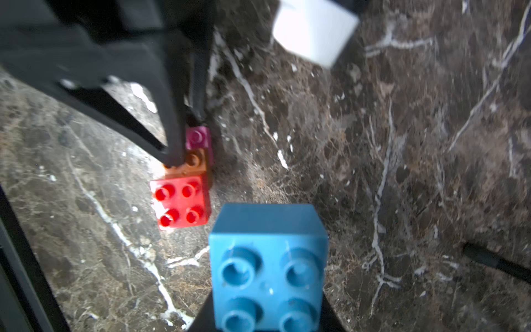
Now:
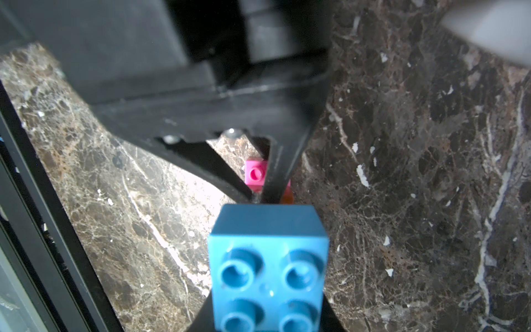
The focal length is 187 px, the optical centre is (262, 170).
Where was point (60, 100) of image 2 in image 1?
[5, 80]
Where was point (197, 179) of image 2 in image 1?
[140, 158]
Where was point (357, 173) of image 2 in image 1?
[278, 157]
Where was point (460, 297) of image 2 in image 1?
[362, 260]
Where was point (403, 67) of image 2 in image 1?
[308, 76]
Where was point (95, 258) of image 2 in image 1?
[33, 235]
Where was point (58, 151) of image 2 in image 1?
[0, 127]
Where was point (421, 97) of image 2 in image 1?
[323, 99]
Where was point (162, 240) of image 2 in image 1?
[106, 216]
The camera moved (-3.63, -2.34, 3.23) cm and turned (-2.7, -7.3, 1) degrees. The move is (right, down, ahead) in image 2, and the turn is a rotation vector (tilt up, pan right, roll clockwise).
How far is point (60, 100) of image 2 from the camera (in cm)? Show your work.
Match in image 1: (5, 80)
Lens distortion: small
Without the rotation = (5, 80) rotated by (2.7, 7.3, -1) degrees = (58, 87)
Shift in y = 87 − 100 = -13 px
Pixels from centre = 87 − 170 = -83 px
Depth = (focal length × move down − pixels from centre × move ahead) ÷ shift = (187 × (-2.34) − (-83) × 3.23) ÷ (-13) = (-437.58 − (-268.09)) ÷ (-13) = -169.49 ÷ (-13) = 13.0 cm
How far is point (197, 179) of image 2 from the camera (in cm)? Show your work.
Match in image 1: (140, 158)
Lens distortion: small
Without the rotation = (140, 158) rotated by (2.7, 7.3, -1) degrees = (171, 152)
Shift in y = 152 − 179 = -27 px
Pixels from centre = 152 − 170 = -18 px
Depth = (focal length × move down − pixels from centre × move ahead) ÷ shift = (187 × (-2.34) − (-18) × 3.23) ÷ (-27) = (-437.58 − (-58.14)) ÷ (-27) = -379.44 ÷ (-27) = 14.1 cm
